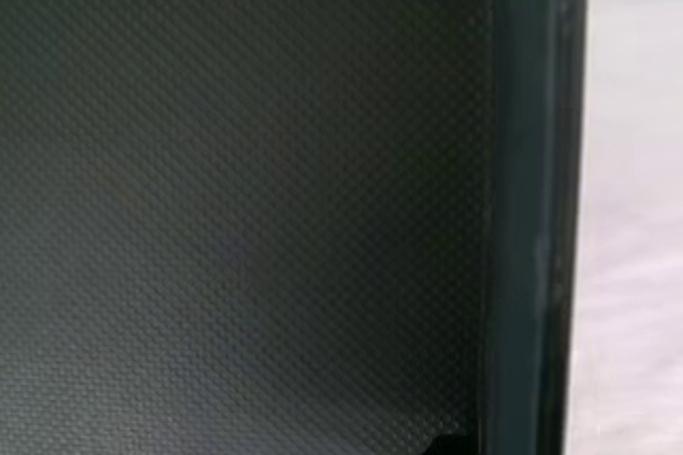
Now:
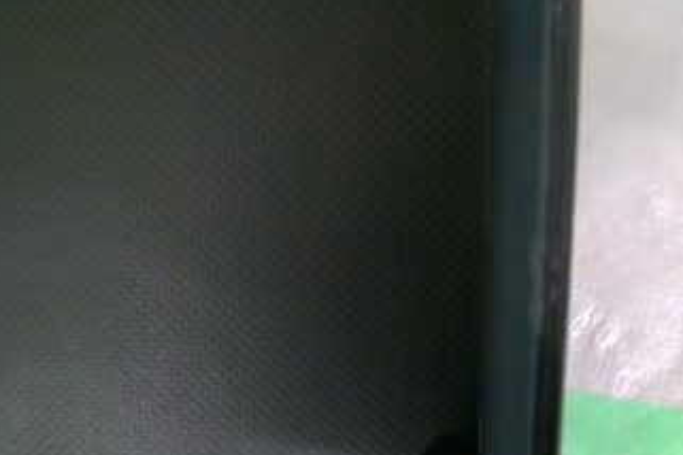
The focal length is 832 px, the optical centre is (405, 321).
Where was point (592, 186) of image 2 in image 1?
hidden
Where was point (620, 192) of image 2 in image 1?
hidden
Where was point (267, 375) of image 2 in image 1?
moved
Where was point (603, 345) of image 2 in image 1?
hidden
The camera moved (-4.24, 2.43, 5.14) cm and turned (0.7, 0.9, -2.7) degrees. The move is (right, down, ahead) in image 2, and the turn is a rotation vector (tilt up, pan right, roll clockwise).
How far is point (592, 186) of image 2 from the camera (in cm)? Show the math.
In image 1: hidden, so can't triangulate
Depth ≈ 16.8 cm
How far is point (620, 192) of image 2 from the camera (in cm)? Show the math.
In image 1: hidden, so can't triangulate
Depth ≈ 16.8 cm
